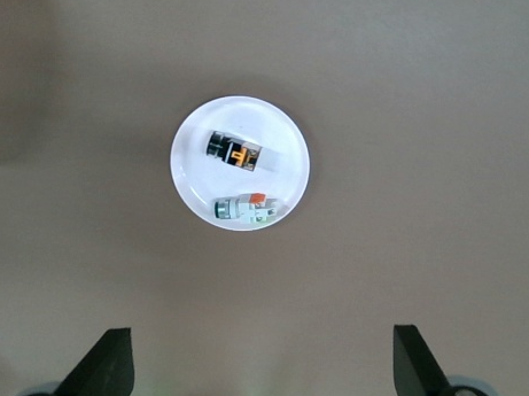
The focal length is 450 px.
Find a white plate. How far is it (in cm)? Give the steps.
Pixel: (203, 179)
Edges: (171, 163), (309, 163)
Span in the image = 309 - 171 = 138 px
True span ≈ 18.5 cm
Distance = focal length * true span / span in the image = 450 * 18.5 / 138 = 60.3 cm
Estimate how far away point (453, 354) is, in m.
0.68
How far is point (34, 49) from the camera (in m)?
0.57
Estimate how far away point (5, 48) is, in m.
0.57
